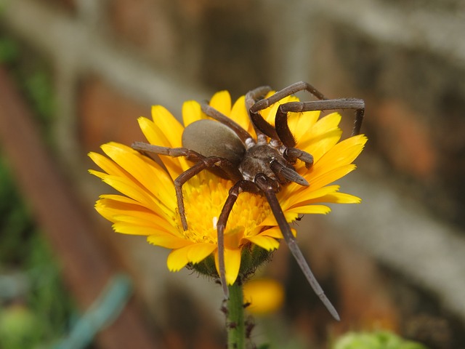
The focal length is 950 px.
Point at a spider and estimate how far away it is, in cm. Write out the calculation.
Position in the image: (254, 160)
Opposite edges: (226, 297), (269, 88)
Size in pixels = sqrt((269 - 226)^2 + (297 - 88)^2) = 213 px
Real size ≈ 4.2 cm
Distance from the camera = focal length * real size / size in pixels = 950 * 4.2 / 213 = 18.7 cm
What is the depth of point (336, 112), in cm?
18.1
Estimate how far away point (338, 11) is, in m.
0.258
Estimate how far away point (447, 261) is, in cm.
24.2
